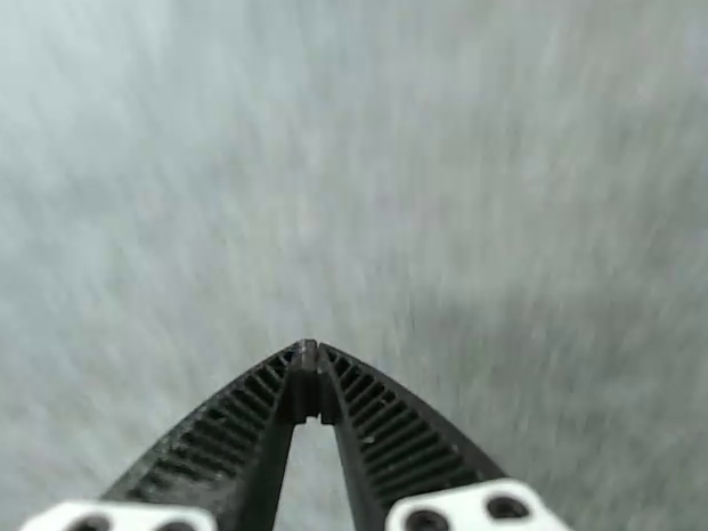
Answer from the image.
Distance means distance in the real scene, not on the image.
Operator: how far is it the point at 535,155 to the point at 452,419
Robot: Approximately 98 millimetres.
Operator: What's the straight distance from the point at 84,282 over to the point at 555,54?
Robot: They're about 203 millimetres apart.
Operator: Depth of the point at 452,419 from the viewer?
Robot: Its depth is about 163 millimetres.
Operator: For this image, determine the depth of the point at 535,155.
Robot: I'd estimate 189 millimetres.
